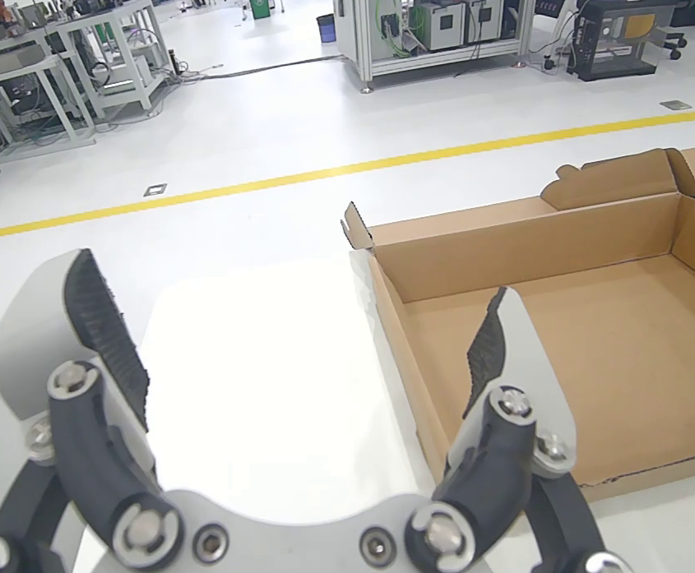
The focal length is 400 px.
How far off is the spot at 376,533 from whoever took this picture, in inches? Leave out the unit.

2.5

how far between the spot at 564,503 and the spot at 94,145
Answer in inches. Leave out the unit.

142.6

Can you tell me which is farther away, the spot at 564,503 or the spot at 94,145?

spot at 94,145

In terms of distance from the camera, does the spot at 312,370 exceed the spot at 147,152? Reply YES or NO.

NO

